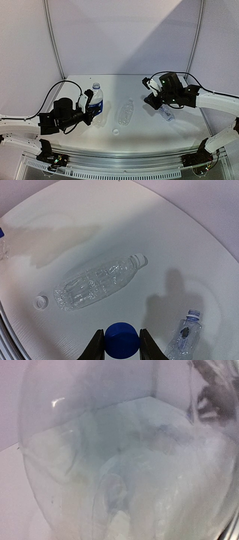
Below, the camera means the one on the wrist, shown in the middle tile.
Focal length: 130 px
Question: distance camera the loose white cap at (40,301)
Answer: roughly 257 mm

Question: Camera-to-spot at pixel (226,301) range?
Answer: roughly 295 mm

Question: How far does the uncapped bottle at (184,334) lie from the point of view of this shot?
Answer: roughly 246 mm

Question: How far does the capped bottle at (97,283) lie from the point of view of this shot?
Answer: roughly 263 mm

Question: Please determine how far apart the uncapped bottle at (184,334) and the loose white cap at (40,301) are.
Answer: roughly 351 mm

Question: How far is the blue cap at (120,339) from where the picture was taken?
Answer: roughly 84 mm

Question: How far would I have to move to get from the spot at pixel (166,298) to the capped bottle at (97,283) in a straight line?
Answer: roughly 169 mm

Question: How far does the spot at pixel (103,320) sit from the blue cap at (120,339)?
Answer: roughly 187 mm

